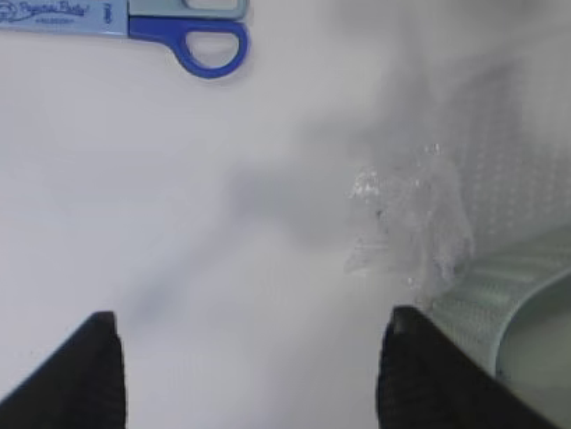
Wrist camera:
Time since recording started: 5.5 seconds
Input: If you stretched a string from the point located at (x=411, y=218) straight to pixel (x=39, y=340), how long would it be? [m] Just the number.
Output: 0.182
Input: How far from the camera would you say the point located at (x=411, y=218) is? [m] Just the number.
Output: 0.338
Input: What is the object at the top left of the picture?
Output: It is a pair of scissors with a blue handle.
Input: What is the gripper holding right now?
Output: Nothing
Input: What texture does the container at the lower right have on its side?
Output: Its side has a fine mesh-like texture.
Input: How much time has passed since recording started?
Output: 5.5 seconds
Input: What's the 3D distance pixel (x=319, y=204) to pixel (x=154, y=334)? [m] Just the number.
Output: 0.098
